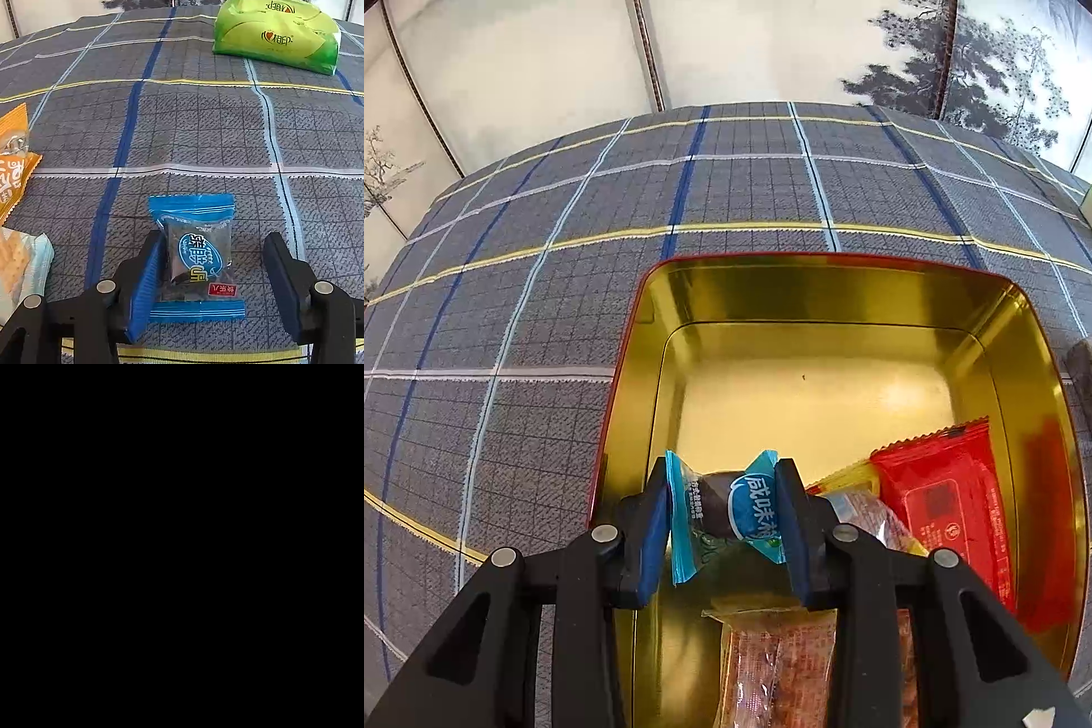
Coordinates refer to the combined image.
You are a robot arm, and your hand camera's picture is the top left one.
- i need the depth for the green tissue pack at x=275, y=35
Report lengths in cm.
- 21.1 cm.
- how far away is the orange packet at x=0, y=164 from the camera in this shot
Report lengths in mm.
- 139 mm.
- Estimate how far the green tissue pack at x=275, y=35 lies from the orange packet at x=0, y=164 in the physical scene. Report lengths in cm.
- 26.0 cm.
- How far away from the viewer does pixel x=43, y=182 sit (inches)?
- 6.4 in.
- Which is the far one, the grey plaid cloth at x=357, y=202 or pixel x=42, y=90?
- Pixel x=42, y=90.
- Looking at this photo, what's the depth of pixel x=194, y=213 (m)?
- 0.119 m.
